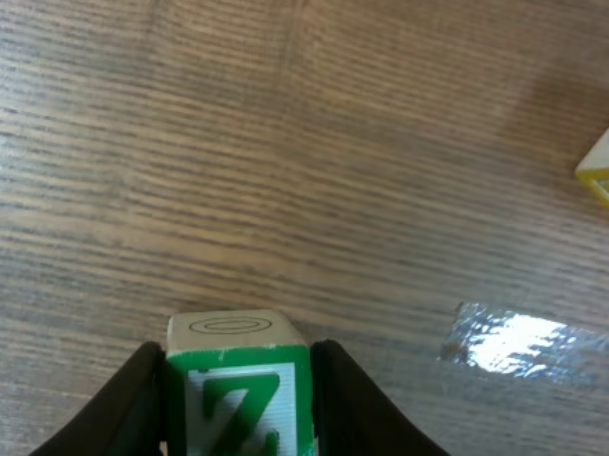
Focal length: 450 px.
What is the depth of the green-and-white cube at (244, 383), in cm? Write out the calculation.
True size ≈ 2.7 cm
Endpoints: (166, 385), (310, 382)
Size in pixels = sqrt((310 - 166)^2 + (385 - 382)^2) = 144 px
Depth = focal length * true size / size in pixels = 450 * 2.7 / 144 = 8.4 cm
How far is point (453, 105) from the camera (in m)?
0.129
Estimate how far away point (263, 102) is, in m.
0.124
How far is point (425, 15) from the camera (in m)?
0.129
